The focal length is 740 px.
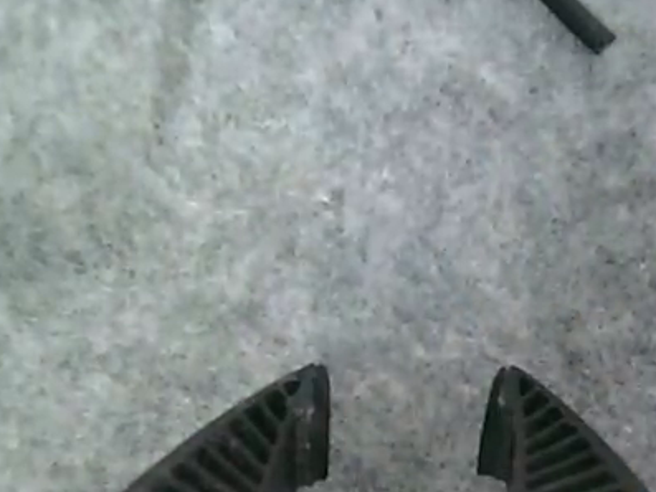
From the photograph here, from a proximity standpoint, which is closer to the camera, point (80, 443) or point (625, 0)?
point (80, 443)

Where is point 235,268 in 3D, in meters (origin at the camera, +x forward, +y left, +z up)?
(0.133, 0.016, -0.004)

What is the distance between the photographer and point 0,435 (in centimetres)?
12.5

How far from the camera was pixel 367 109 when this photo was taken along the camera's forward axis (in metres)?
0.138

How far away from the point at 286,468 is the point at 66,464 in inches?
1.65

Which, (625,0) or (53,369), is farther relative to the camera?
(625,0)

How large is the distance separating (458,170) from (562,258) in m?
0.027

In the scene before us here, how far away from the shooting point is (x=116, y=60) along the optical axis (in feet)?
0.434

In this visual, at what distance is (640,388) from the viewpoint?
0.467ft

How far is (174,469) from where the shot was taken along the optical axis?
3.90 inches

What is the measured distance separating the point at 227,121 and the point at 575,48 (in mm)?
70

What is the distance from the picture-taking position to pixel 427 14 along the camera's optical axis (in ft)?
0.464

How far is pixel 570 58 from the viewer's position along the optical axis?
0.145 m

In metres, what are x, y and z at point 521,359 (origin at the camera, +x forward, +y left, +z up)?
(0.139, -0.037, -0.022)

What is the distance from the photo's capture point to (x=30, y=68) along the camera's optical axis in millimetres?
130

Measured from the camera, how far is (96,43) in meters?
0.132

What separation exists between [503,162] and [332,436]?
61mm

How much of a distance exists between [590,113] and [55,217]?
101mm

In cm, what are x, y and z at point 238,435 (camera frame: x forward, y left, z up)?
(10.8, 1.3, -2.7)

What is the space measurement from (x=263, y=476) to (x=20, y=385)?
0.049 metres
